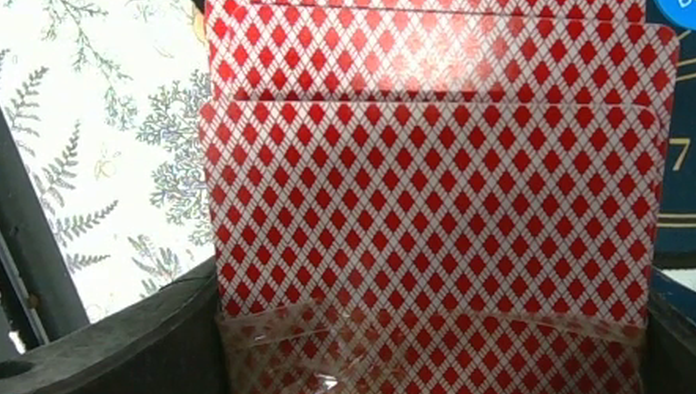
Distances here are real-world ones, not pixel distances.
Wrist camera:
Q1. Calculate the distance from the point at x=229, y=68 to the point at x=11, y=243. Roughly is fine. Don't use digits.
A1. Thirty centimetres.

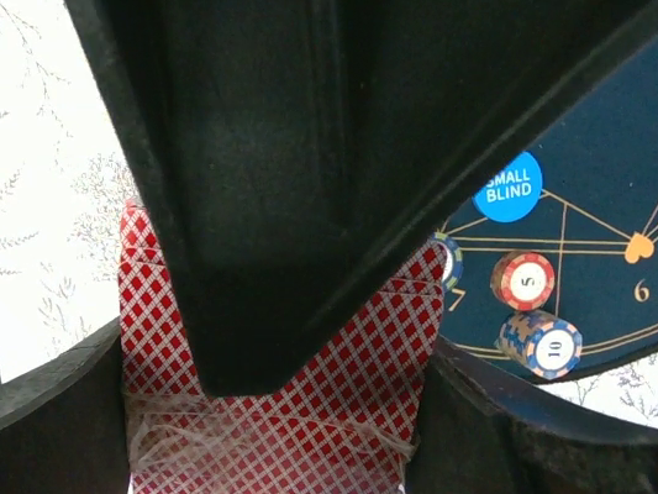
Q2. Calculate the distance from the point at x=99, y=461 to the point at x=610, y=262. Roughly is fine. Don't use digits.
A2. Forty centimetres.

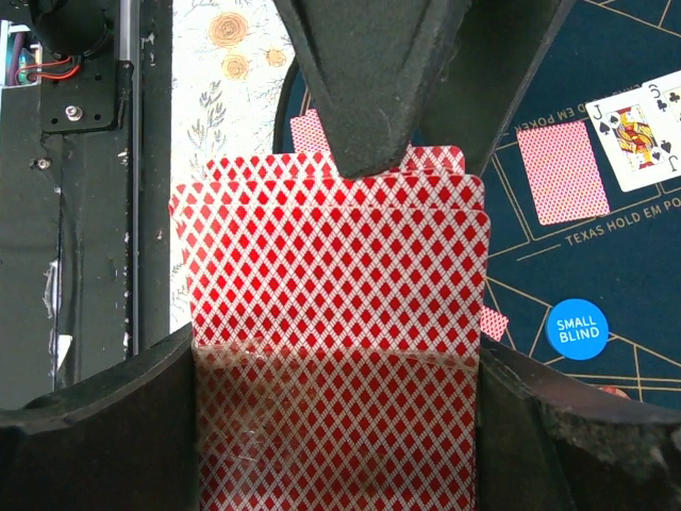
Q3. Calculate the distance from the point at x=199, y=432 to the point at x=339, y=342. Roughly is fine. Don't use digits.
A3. Four centimetres.

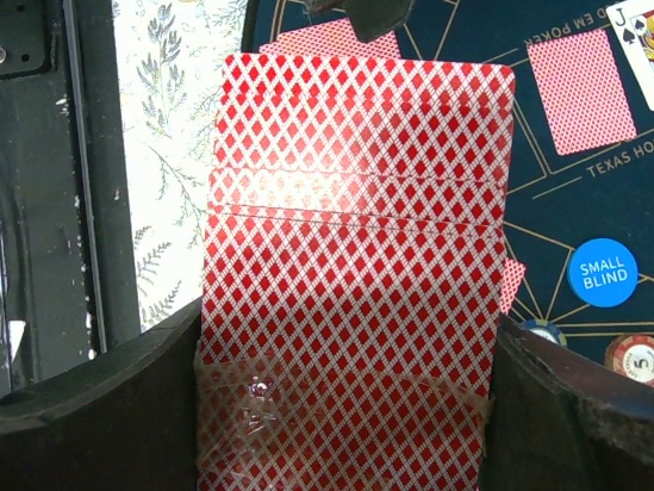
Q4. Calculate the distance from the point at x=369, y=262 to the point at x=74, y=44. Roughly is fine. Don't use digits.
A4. Forty centimetres.

